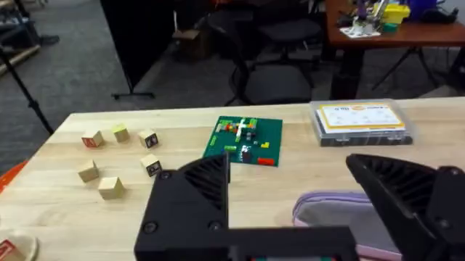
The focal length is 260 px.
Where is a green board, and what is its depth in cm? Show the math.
Position in the image: (244, 140)
Endpoints: (210, 136), (280, 143)
Size in pixels = √((280 − 210)² + (143 − 136)²) = 70 px
True size ≈ 16.2 cm
Distance from the camera = focal length × true size ÷ size in pixels = 260 × 16.2 ÷ 70 = 60.2 cm
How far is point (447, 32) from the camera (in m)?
1.372
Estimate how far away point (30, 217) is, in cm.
47.5
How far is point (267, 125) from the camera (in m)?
0.639
